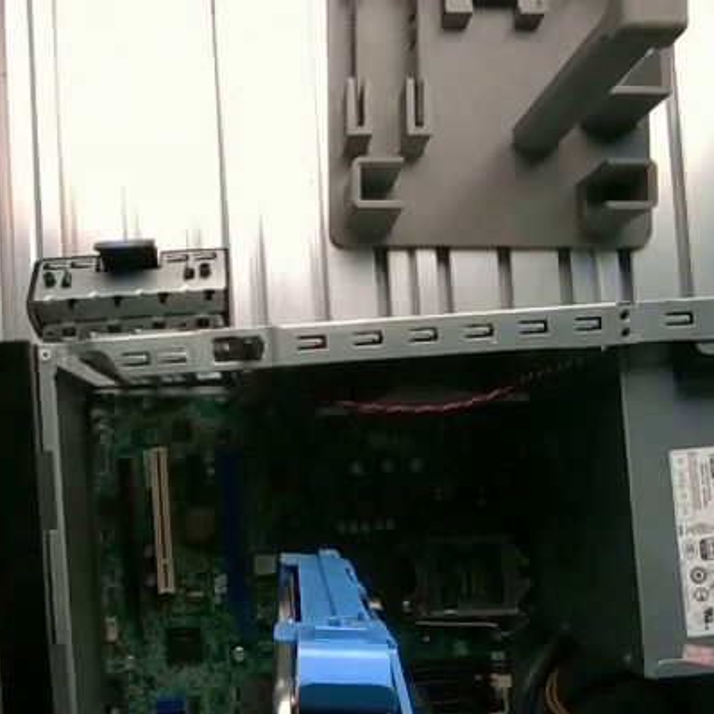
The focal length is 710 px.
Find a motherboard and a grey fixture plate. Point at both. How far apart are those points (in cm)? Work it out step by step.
Motherboard: pixel (219, 482), depth ~ 42.6 cm
Grey fixture plate: pixel (464, 192), depth ~ 44.8 cm
Difference across the image ~ 23.9 cm
Depth difference = 44.8 - 42.6 = 2.2 cm
Total distance = sqrt(difference across the image**2 + depth difference**2) = sqrt(23.9**2 + 2.2**2) = 24.0 cm
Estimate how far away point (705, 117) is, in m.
0.459
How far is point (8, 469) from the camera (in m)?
0.271
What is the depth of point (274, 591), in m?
0.426
